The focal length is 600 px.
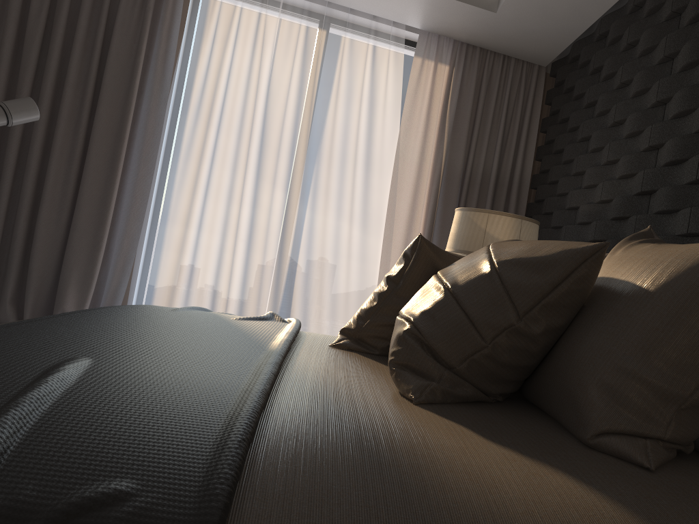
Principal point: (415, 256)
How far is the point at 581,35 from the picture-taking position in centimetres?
395

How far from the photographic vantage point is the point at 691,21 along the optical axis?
2.46 metres

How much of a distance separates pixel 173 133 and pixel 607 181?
2535 millimetres

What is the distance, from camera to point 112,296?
137 inches

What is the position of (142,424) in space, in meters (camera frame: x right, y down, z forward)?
(-0.36, 0.22, 0.79)

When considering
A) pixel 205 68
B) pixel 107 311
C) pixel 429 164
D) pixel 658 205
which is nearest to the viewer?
pixel 107 311

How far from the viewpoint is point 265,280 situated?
387 centimetres

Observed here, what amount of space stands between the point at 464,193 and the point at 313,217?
1.04 m

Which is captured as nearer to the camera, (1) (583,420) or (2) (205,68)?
(1) (583,420)

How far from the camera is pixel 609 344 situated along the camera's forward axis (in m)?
1.16

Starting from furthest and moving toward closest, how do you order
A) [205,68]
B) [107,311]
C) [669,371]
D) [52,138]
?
[205,68]
[52,138]
[107,311]
[669,371]

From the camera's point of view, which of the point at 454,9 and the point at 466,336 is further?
the point at 454,9

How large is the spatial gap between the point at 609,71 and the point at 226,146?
7.49 feet

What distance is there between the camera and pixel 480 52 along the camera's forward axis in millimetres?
4199

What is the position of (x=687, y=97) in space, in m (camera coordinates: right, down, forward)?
(1.07, -0.62, 2.35)

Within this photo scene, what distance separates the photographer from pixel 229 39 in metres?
3.76

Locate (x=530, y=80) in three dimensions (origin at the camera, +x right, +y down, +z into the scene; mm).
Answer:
(831, -1267, 4324)

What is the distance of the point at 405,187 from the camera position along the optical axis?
4.04m

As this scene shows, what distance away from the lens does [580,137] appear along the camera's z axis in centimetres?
340

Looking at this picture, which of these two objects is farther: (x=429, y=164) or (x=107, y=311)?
(x=429, y=164)

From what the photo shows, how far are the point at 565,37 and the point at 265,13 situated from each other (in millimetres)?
1879

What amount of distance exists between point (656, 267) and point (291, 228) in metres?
2.91

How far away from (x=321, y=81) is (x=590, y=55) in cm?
169
